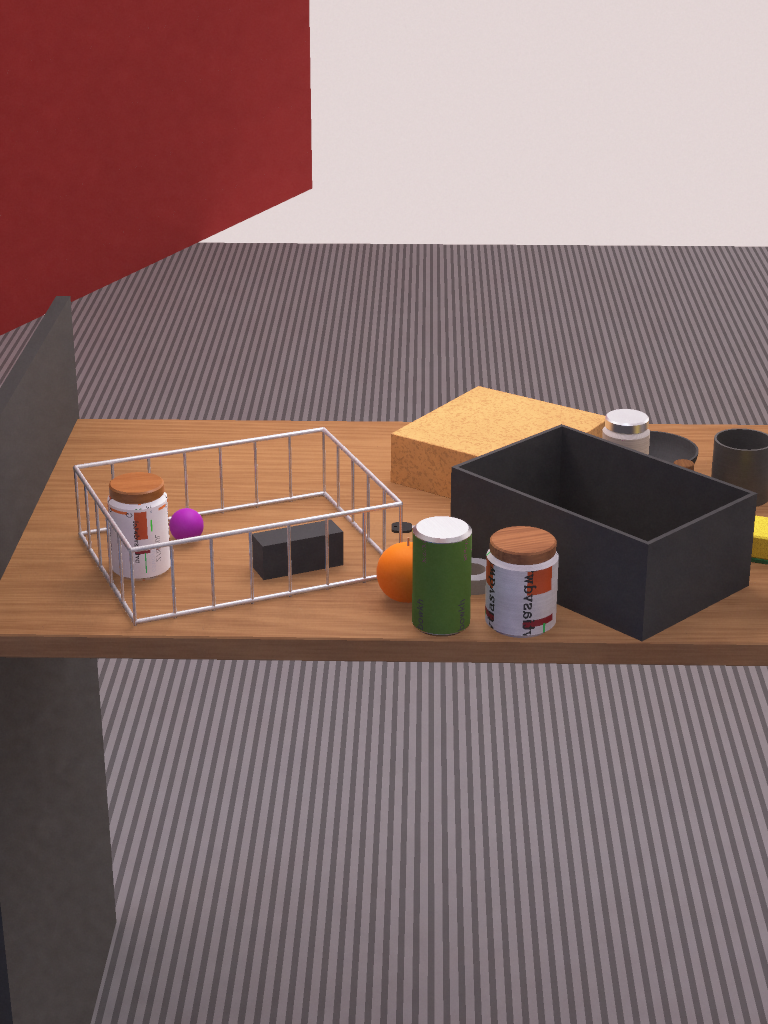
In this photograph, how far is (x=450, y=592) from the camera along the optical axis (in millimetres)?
2031

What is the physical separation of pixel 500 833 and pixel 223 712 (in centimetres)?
67.7

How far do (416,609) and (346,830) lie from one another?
1320 mm

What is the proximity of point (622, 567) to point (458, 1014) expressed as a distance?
42.69 inches

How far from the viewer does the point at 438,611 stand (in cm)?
204.0

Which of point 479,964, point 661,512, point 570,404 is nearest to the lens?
point 661,512

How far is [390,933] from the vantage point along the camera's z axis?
301.9cm

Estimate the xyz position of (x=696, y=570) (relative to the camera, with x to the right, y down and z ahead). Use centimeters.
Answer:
(35.5, 6.6, 208.2)

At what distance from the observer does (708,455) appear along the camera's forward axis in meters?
2.538

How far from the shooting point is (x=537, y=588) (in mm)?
2025

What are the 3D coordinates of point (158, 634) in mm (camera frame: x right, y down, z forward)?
(-254, 138, 2062)

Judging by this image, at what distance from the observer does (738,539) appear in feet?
6.971

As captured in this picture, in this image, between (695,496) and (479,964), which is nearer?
(695,496)

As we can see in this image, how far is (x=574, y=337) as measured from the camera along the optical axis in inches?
226.48

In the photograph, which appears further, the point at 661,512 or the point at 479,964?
the point at 479,964

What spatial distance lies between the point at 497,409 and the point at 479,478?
356mm

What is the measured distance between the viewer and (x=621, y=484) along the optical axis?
226.8 cm

